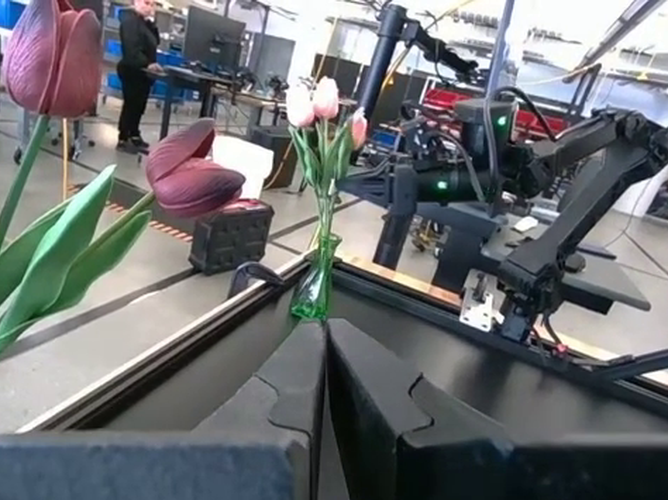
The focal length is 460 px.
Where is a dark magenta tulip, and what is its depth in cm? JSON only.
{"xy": [198, 188], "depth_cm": 22.0}
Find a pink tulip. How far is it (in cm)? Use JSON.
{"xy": [52, 51], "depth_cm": 17.0}
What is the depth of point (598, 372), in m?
0.69
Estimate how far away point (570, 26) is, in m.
4.30
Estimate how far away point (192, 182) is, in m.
0.22
